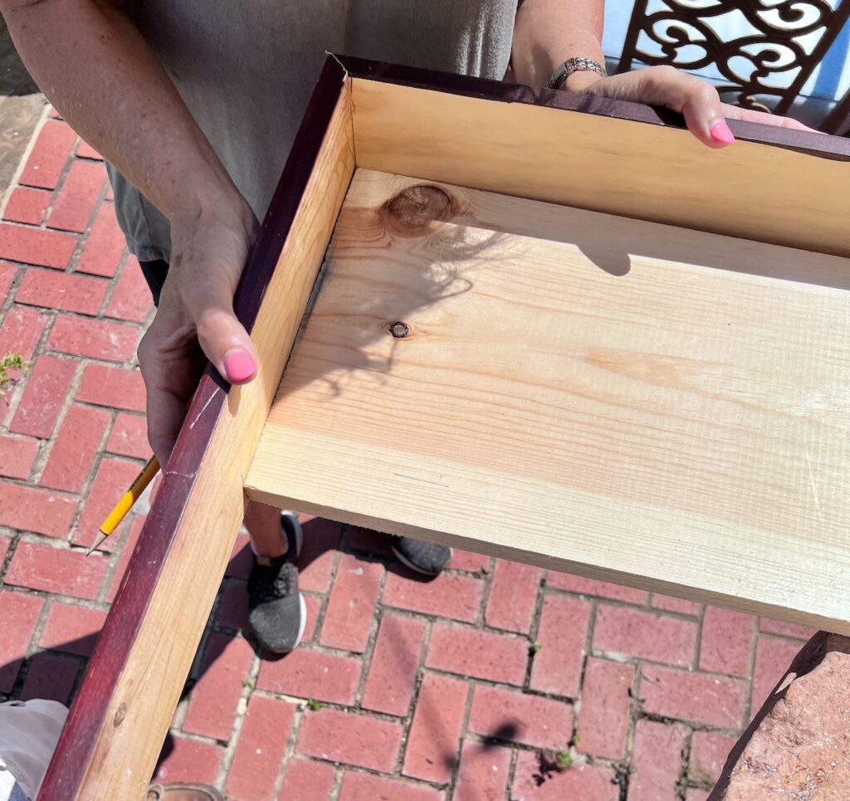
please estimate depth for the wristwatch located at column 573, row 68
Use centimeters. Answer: Roughly 83.1 cm
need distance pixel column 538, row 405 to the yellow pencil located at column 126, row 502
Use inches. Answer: Roughly 9.5 in
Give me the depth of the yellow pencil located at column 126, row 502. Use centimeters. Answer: Roughly 69.8 cm
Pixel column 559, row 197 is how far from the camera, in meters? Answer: Roughly 0.748 m
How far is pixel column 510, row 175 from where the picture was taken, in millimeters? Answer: Roughly 739 mm
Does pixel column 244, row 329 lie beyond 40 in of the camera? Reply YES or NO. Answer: NO
